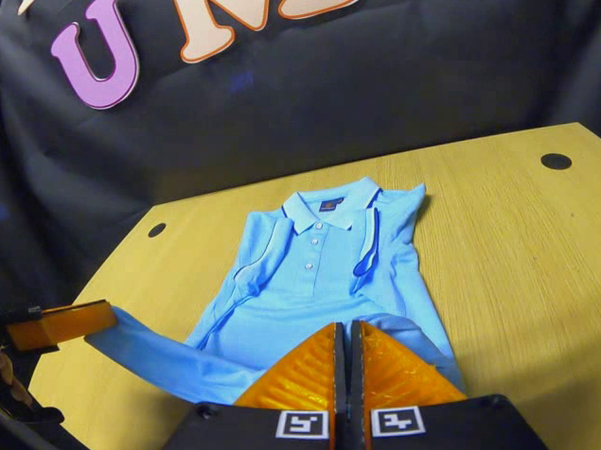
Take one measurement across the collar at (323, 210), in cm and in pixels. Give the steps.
True span ~ 14.1 cm
Edge pixels: (289, 218), (373, 199)
Span in the image = sqrt((373 - 289)**2 + (218 - 199)**2) = 86 px
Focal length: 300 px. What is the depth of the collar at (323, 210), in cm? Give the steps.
Depth = focal length * true span / span in the image = 300 * 14.1 / 86 = 49.2 cm
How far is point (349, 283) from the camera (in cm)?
34.5
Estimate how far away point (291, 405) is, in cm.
7.4
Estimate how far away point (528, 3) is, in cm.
37.5
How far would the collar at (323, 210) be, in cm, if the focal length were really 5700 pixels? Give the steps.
Depth = focal length * true span / span in the image = 5700 * 14.1 / 86 = 934.5 cm
